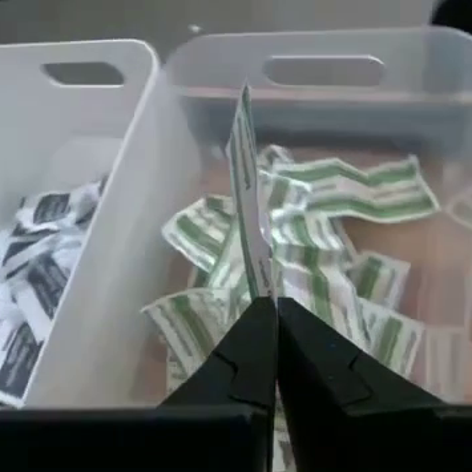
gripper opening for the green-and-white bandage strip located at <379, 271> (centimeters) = 2.7
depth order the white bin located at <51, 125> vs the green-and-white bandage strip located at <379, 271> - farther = white bin
